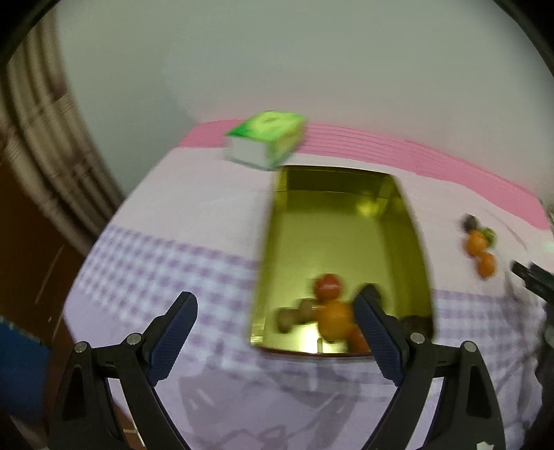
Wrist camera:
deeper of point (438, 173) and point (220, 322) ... Point (438, 173)
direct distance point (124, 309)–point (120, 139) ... 77.5 cm
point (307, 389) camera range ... 16.8 cm
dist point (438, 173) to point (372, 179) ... 23.0 cm
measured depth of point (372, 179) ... 28.5 cm
